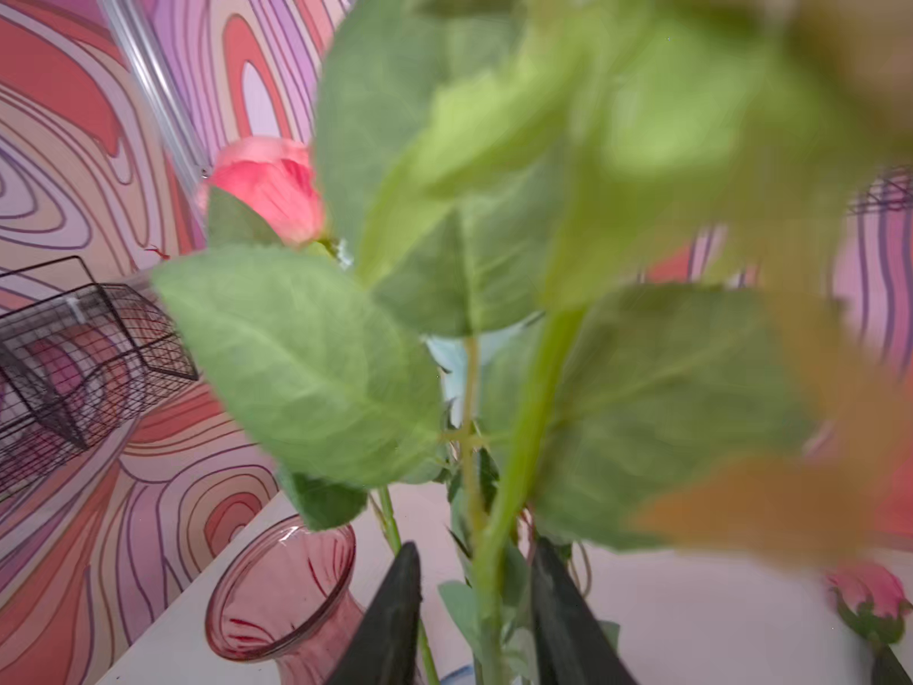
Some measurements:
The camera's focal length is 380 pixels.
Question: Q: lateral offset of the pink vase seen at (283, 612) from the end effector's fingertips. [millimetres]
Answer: 137 mm to the left.

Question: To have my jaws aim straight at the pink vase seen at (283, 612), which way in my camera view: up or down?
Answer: Down.

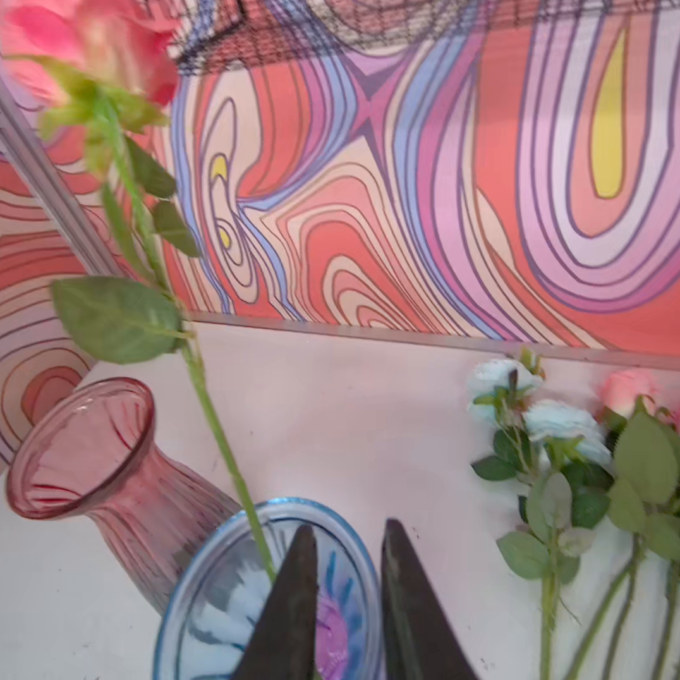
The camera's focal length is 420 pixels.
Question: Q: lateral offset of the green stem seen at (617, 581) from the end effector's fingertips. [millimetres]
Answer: 223 mm to the right.

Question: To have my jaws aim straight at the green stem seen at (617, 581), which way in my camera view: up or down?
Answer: Down.

